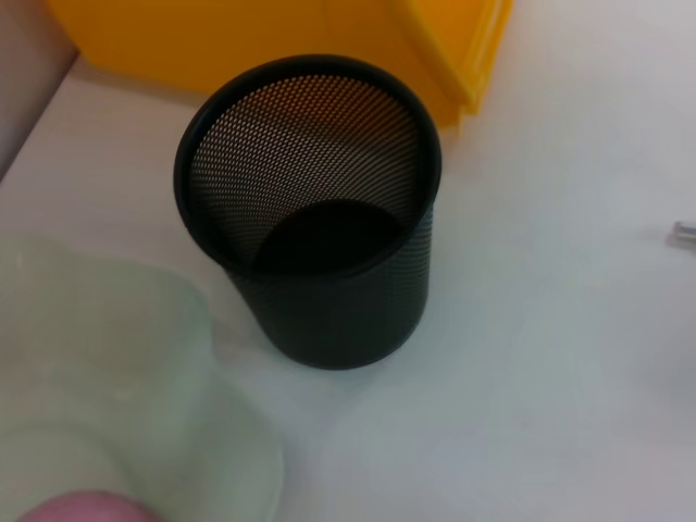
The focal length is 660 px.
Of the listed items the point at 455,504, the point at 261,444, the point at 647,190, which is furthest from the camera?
the point at 647,190

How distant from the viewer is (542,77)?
0.334 meters

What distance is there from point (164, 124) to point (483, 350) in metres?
0.197

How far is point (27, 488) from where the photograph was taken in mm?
274

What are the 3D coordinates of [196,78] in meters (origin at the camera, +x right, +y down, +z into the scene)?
(-0.072, -0.092, 0.332)

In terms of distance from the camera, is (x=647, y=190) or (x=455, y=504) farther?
(x=647, y=190)

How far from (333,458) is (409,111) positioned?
0.141 m

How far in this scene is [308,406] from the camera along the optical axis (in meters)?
0.278

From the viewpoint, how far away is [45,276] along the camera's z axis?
0.860ft

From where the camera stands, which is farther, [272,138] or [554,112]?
[554,112]

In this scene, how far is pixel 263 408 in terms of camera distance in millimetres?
279

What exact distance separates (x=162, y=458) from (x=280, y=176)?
0.407 ft

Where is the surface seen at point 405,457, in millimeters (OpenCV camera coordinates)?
(26, 77, 266)

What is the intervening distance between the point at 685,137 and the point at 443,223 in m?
0.120

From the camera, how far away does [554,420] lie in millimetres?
266

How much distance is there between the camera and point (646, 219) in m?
0.297

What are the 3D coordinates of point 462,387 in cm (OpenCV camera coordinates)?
(5.1, 5.1, 27.5)

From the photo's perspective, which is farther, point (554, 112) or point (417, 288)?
point (554, 112)

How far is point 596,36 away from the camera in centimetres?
34.0

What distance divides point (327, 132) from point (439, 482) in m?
0.143

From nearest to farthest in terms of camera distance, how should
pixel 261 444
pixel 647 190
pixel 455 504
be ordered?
pixel 261 444 → pixel 455 504 → pixel 647 190

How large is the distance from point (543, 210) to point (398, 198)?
0.236 ft

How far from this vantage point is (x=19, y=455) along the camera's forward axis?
28.0cm
